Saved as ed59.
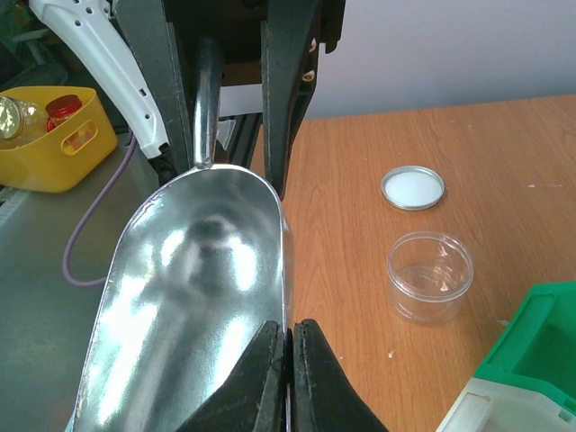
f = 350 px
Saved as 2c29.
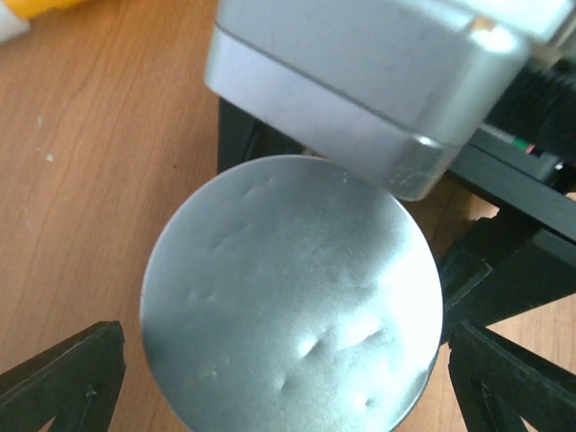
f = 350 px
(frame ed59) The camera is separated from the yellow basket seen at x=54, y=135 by 24.1 inches.
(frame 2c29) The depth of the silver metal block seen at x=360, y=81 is 1.9 inches.
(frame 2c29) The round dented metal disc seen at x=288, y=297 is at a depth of 3.7 inches.
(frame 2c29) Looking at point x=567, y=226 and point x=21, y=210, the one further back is point x=21, y=210.
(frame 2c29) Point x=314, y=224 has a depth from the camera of 3.9 inches.
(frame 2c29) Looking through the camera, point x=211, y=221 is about 4.0 inches away.
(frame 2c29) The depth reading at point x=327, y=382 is 3.4 inches.
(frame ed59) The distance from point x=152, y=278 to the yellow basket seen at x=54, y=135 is 24.7 inches.
